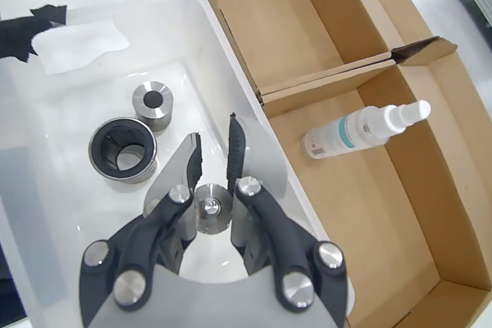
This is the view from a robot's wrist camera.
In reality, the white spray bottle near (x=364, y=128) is 1.5 inches wide.
